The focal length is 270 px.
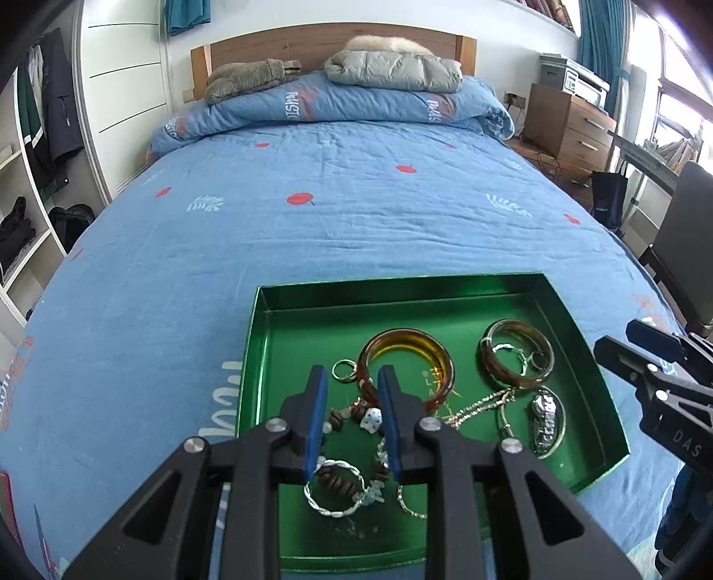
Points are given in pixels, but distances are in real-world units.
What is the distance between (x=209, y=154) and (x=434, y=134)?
2.445ft

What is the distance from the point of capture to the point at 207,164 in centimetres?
59.5

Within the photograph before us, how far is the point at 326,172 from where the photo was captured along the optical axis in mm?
493

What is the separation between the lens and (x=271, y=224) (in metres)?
0.360

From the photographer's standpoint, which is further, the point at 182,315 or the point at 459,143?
the point at 459,143

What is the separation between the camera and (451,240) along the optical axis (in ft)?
1.136

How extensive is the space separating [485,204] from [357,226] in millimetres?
256

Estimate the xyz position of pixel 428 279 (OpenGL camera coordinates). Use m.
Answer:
(0.069, 0.019, -0.241)

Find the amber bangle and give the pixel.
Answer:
(403, 368)

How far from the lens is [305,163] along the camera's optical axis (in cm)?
53.7

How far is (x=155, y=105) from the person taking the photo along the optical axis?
93.5 centimetres

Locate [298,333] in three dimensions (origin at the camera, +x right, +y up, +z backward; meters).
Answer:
(-0.048, -0.029, -0.235)

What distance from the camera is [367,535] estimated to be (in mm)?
126

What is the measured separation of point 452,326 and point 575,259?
0.989 feet

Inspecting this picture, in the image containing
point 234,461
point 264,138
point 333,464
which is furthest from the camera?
point 264,138

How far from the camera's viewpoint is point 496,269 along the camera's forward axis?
30.7 centimetres

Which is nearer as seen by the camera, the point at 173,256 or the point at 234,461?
the point at 234,461

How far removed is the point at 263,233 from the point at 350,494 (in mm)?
317
